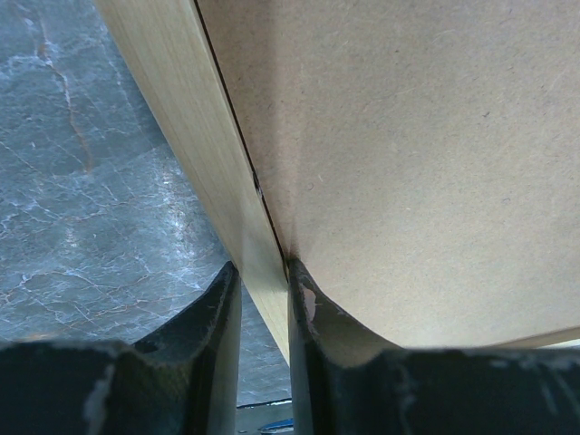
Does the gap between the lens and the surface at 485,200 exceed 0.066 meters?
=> Yep.
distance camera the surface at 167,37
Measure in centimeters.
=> 7.9 centimeters.
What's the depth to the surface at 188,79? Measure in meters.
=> 0.087 meters.
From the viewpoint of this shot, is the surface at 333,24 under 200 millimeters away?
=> Yep.
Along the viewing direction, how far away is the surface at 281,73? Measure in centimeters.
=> 9.3 centimeters.
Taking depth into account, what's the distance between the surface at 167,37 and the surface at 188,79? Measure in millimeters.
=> 10 millimeters.
